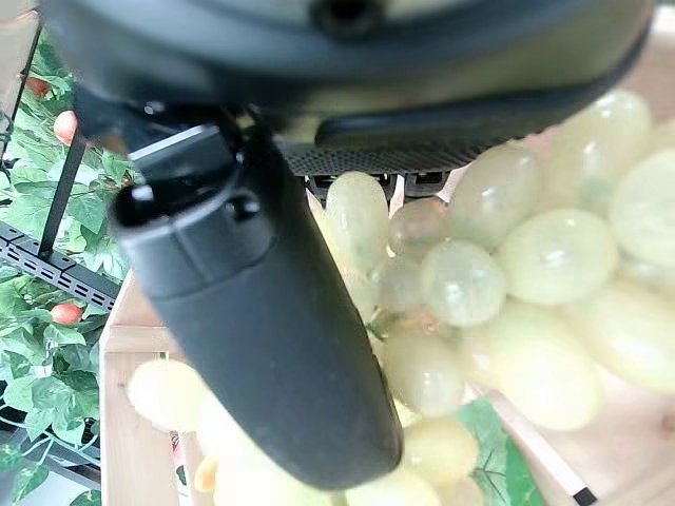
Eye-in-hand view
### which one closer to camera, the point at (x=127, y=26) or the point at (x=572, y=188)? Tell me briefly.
The point at (x=127, y=26), I think.

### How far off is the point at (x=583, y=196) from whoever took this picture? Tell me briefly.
Somewhere near 0.096 m.

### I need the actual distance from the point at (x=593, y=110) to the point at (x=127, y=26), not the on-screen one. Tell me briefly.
Just about 0.122 m.

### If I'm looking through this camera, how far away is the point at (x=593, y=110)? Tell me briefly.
About 0.097 m.

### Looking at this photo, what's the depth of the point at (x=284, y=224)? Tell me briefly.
Looks like 0.056 m.

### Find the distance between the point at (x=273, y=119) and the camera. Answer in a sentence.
That's 0.054 m.

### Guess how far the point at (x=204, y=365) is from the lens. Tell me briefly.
About 0.061 m.

